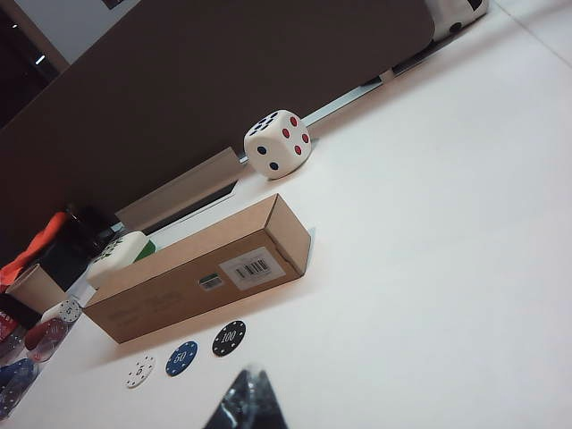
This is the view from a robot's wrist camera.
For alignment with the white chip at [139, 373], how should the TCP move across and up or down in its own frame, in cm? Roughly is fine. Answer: 16cm left, then 30cm down
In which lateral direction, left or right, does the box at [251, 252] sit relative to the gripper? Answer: Left
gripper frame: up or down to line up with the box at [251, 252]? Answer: Down
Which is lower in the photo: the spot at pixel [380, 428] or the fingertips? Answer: The spot at pixel [380, 428]
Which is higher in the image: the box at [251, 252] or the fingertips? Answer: The box at [251, 252]
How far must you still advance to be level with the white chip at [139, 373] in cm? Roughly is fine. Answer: About 22cm
